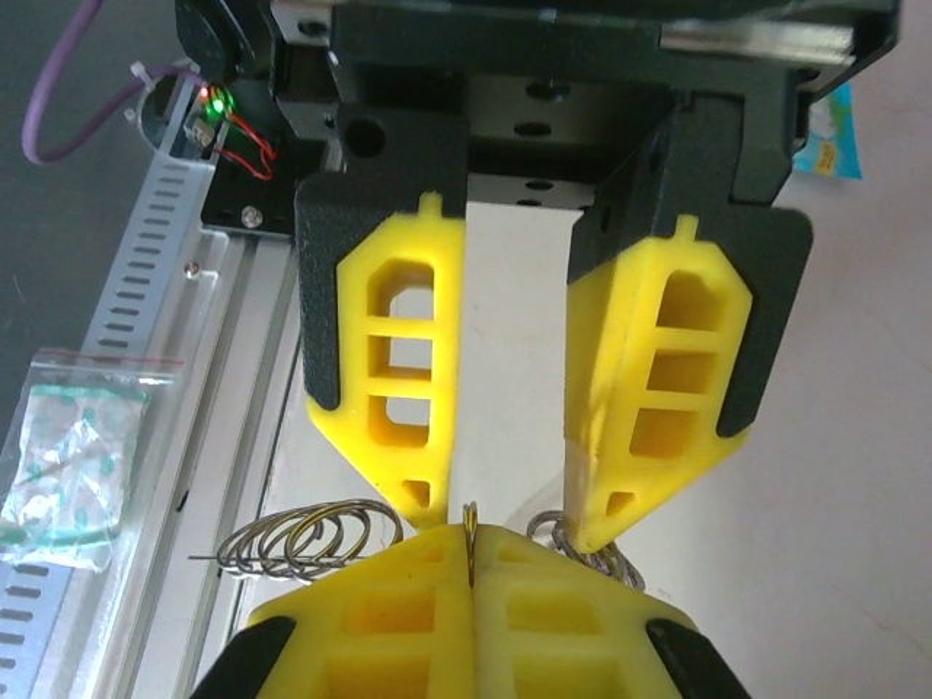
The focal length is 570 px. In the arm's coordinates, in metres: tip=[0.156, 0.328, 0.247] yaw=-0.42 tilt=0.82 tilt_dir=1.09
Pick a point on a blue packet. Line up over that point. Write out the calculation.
Blue packet: at (830, 153)
Going straight down, the gripper lands at: (441, 556)
Offset right in the picture ≈ 0.265 m
Offset up in the picture ≈ 0.266 m
Picture right, in the arm's axes = (cos(yaw), sin(yaw)) = (cos(-0.42), sin(-0.42)) = (0.913, -0.408)
Picture up, in the arm's axes = (-sin(yaw), cos(yaw)) = (0.408, 0.913)
Move = offset right × picture right + offset up × picture up = 0.265 × (0.913, -0.408) + 0.266 × (0.408, 0.913) = (0.350, 0.135) m
Goal = tip + move = (0.156, 0.328) + (0.350, 0.135) = (0.506, 0.463) m
Distance to move = √(0.350² + 0.135²) = 0.375 m
Lined up already (within 0.02 m)? 0.375 ≥ 0.02, so no
